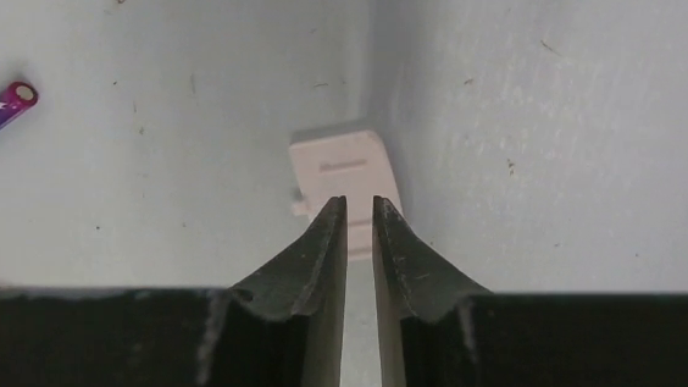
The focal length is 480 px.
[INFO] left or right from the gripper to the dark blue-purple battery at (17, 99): Left
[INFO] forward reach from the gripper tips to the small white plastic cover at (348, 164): 2.4 centimetres
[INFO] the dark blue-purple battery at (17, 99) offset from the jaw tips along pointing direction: 4.2 centimetres
